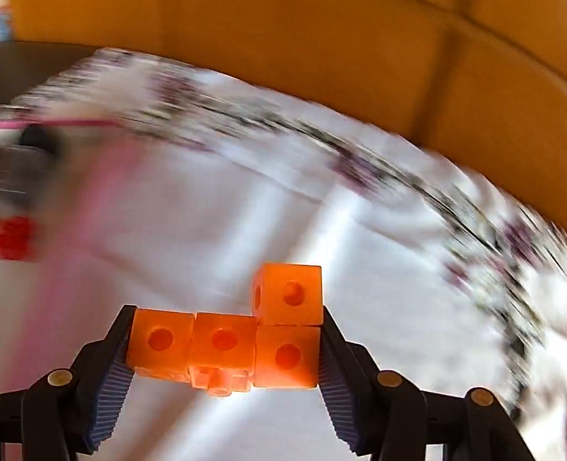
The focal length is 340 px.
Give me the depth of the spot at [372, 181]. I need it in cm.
31 cm.
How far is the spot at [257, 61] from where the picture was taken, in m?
Maybe 0.42 m.
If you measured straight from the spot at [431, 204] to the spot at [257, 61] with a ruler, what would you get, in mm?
That's roughly 293 mm.
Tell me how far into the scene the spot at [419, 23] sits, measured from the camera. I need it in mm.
Depth: 312 mm.
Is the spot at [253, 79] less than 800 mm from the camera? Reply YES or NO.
YES
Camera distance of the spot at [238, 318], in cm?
10 cm or so.
